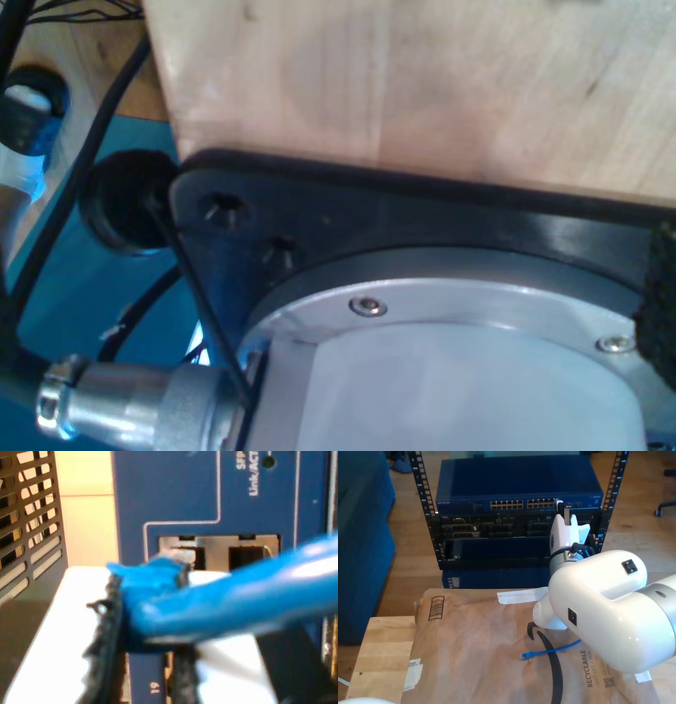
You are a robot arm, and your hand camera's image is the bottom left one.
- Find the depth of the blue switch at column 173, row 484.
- 111 mm
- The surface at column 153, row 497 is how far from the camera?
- 113 mm
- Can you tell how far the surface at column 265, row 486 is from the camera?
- 109 mm
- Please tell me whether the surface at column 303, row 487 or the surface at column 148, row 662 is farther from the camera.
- the surface at column 148, row 662
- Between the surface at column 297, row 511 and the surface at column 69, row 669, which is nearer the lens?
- the surface at column 69, row 669
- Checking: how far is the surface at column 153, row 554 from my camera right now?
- 117 mm
